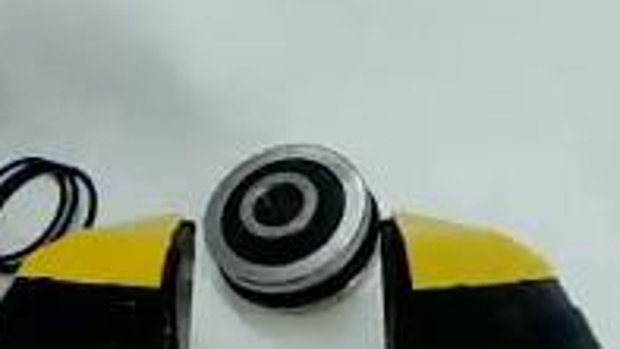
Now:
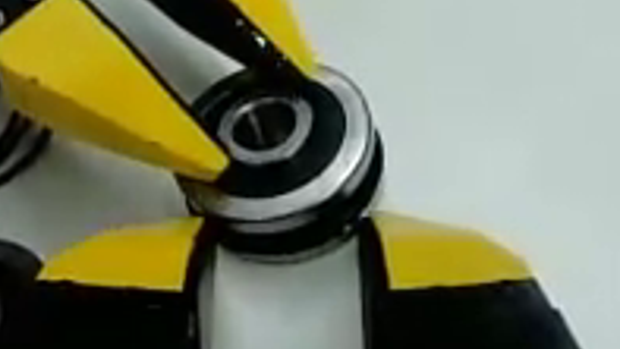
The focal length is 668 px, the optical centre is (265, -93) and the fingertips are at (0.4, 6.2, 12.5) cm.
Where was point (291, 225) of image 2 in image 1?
[304, 285]
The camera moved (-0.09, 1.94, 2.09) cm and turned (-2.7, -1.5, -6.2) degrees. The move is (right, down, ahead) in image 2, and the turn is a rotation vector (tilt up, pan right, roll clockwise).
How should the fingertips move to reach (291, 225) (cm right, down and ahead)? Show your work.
Same point in image 1: (304, 285)
Lens distortion: too large to triangulate
Estimated depth ≈ 11.6 cm
Right of the camera ≈ 0.5 cm
Down from the camera ≈ 6.0 cm
Offset = (right, down, depth) − fingertips = (0.5, 6.0, 11.6) − (0.4, 6.2, 12.5) = (0.1, -0.2, -0.9) cm
Is that point where the fingertips would close? yes
